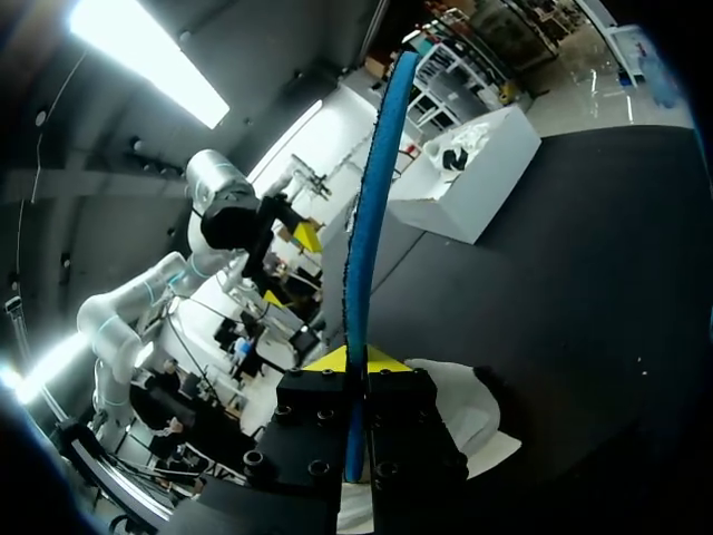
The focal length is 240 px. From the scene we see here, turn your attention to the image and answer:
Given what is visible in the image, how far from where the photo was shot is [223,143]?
3.516 meters

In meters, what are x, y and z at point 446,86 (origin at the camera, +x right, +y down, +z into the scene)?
(1.187, -2.389, 2.378)

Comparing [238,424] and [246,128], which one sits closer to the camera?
[238,424]

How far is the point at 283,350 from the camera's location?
2.157 metres

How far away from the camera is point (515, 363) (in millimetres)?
176

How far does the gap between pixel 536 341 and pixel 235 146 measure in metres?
5.329

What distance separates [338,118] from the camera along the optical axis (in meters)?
4.241

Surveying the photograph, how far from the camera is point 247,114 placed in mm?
3536

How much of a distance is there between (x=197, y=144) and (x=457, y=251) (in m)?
4.154

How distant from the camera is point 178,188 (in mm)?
2618

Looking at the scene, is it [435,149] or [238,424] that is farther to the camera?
[238,424]

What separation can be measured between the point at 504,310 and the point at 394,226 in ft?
1.788

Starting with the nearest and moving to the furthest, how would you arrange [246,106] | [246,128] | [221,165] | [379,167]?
[379,167], [221,165], [246,106], [246,128]

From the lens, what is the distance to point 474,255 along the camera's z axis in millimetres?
337

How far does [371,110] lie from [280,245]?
11.192 ft

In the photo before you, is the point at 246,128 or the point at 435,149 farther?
the point at 246,128

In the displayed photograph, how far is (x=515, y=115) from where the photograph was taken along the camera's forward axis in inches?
11.92

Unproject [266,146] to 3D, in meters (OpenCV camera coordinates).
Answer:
(-1.883, -2.386, 4.178)

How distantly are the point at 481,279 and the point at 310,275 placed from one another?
4504mm

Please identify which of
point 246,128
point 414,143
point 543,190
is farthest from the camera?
point 414,143

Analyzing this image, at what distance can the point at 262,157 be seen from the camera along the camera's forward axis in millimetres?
4224

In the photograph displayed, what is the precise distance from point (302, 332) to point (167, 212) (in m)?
3.615

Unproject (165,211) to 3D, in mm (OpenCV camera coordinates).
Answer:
(-3473, -927, 3123)
